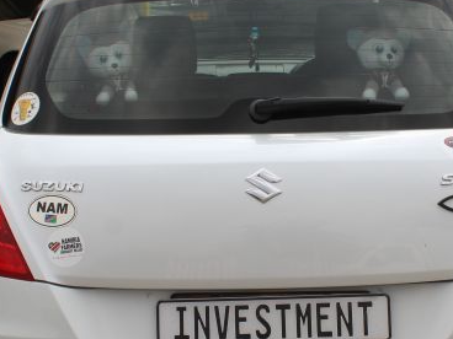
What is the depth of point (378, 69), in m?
3.320
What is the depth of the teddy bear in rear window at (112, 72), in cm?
332.5
